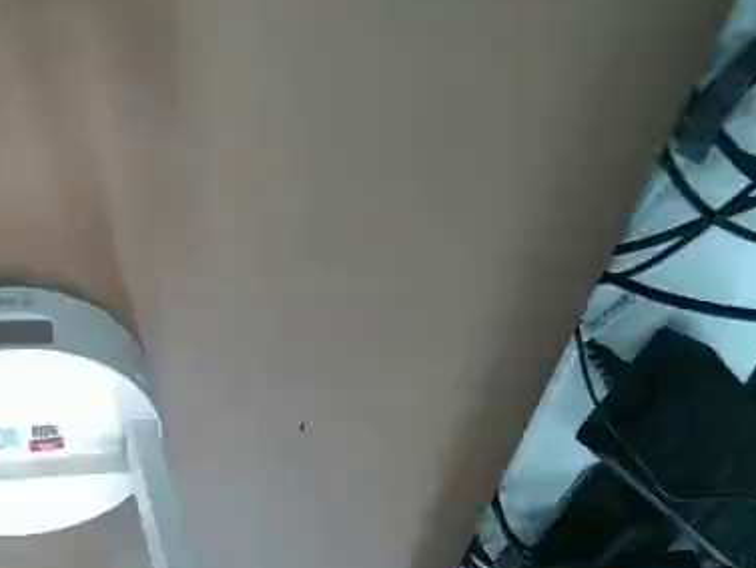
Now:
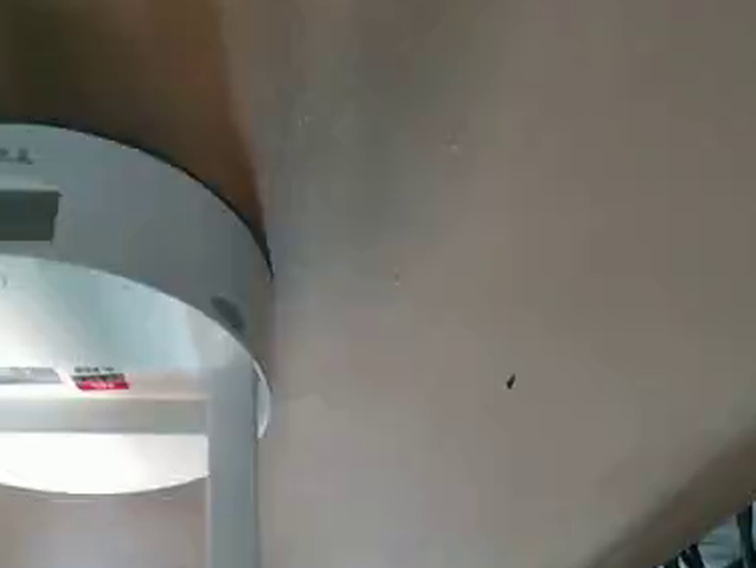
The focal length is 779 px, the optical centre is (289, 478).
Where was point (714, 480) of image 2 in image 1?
[461, 479]
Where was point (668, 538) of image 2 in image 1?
[454, 536]
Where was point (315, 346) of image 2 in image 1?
[174, 422]
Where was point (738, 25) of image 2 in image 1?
[346, 216]
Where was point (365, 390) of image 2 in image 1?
[212, 449]
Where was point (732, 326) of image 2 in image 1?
[418, 366]
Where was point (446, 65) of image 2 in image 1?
[213, 251]
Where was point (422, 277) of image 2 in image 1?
[229, 366]
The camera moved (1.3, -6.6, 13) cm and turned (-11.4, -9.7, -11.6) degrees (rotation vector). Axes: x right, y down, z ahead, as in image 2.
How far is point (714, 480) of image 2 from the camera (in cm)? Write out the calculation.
Match in image 1: (461, 479)
Lens distortion: small
With the camera's turn undone = (461, 479) rotated by (11.4, 9.7, 11.6) degrees = (622, 370)
Shift in y = 370 - 480 = -110 px
Pixels from centre = 370 - 478 = -108 px
Depth = (focal length · move down - pixels from centre · move ahead) / shift = (779 · (-6.6) - (-108) · 13) / (-110) = (-5141.4 - (-1404)) / (-110) = -3737.4 / (-110) = 34.0 cm
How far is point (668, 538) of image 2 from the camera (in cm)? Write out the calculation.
Match in image 1: (454, 536)
Lens distortion: small
With the camera's turn undone = (454, 536) rotated by (11.4, 9.7, 11.6) degrees = (598, 428)
Shift in y = 428 - 538 = -110 px
Pixels from centre = 428 - 478 = -50 px
Depth = (focal length · move down - pixels from centre · move ahead) / shift = (779 · (-6.6) - (-50) · 13) / (-110) = (-5141.4 - (-650)) / (-110) = -4491.4 / (-110) = 40.8 cm
